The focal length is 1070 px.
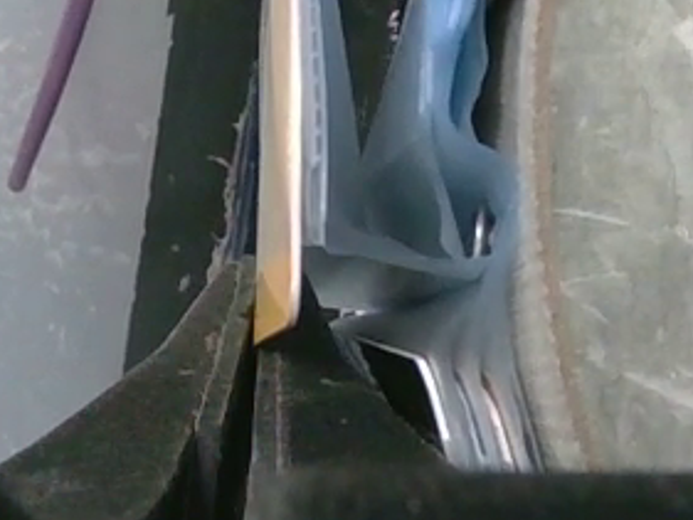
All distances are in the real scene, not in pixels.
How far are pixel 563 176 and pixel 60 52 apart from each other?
11.02 inches

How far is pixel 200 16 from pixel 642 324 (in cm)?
22.1

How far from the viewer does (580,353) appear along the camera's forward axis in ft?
0.91

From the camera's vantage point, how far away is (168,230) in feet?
1.31

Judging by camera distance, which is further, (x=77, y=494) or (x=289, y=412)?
(x=289, y=412)

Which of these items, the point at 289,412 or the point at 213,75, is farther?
the point at 213,75

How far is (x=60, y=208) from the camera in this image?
18.20 inches

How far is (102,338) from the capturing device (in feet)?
1.38

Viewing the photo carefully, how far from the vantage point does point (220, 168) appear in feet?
1.26

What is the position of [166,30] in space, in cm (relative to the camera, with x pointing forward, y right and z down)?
(42.6, -7.4, -9.4)

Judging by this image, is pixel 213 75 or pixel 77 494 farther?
pixel 213 75

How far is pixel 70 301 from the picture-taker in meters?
0.44

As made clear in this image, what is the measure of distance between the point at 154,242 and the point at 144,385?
311 mm

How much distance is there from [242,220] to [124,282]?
71 mm

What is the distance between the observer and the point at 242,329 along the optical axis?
4.62 inches

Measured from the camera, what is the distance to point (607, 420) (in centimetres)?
27.0

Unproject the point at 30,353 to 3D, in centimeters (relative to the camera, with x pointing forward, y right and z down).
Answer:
(45.7, -13.5, 3.9)

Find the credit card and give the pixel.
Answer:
(284, 62)
